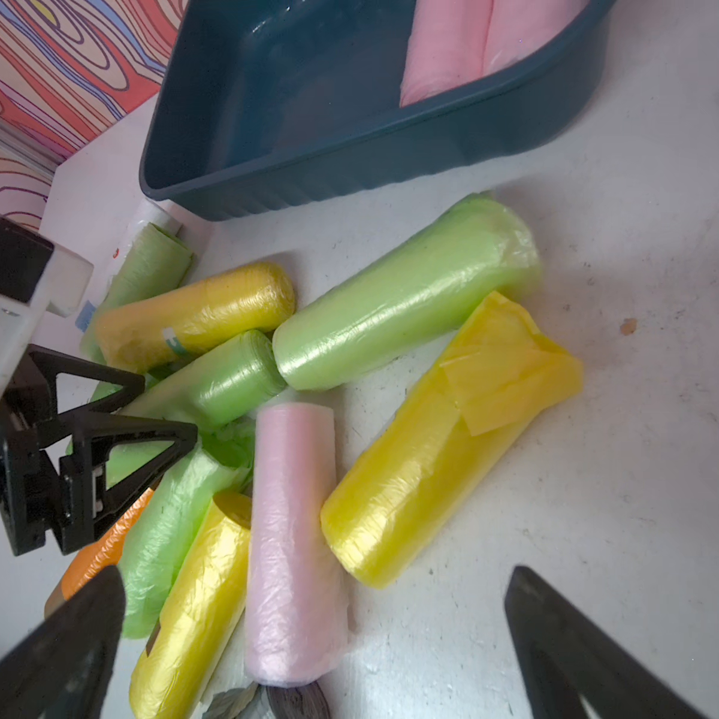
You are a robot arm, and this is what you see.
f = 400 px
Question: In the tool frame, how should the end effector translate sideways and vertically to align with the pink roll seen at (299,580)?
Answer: Left by 0.9 cm / down by 10.6 cm

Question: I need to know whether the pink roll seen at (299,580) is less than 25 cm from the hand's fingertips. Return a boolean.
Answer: True

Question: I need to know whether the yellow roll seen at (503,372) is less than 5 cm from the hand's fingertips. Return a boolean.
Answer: False

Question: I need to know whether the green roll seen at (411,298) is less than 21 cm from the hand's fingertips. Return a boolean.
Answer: True

